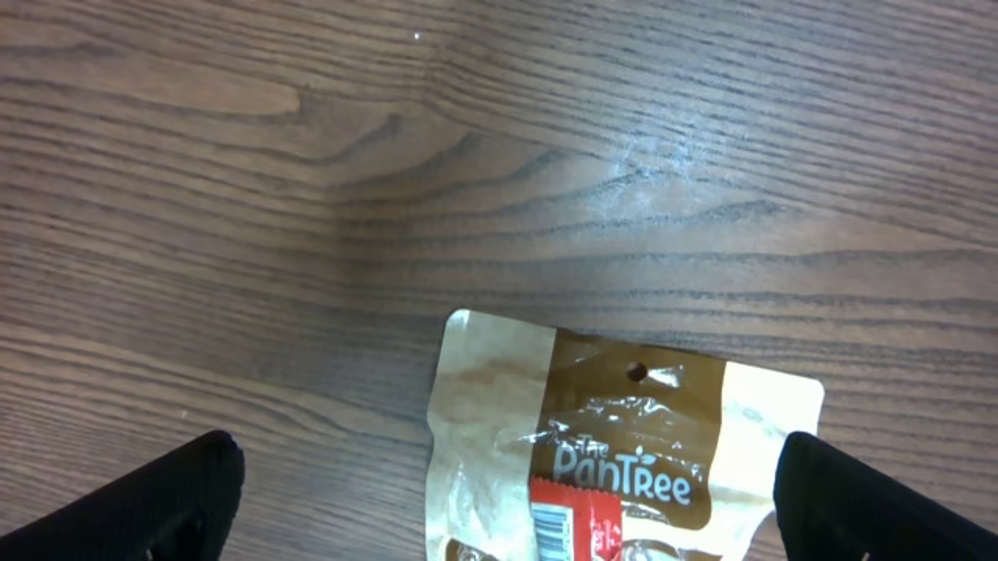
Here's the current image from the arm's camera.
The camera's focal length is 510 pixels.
* **tool tip to the tan pouch near (649,423) along axis:** 8.0 centimetres
* **the tan pouch near (649,423) left/right of gripper:** right
